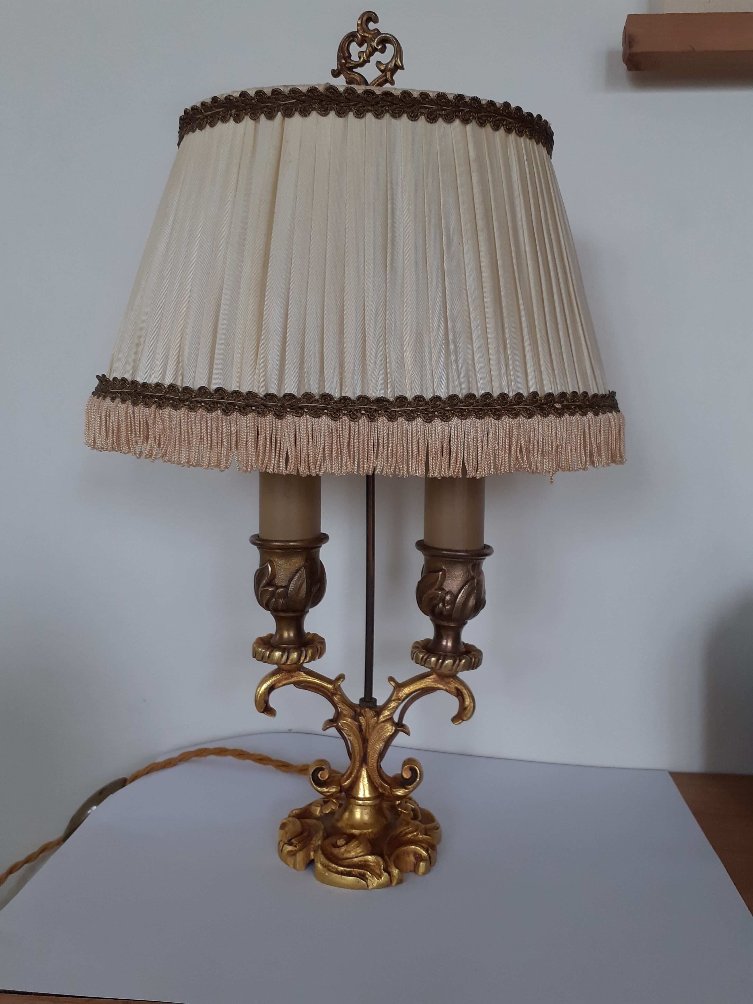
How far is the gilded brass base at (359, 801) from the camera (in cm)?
51.6
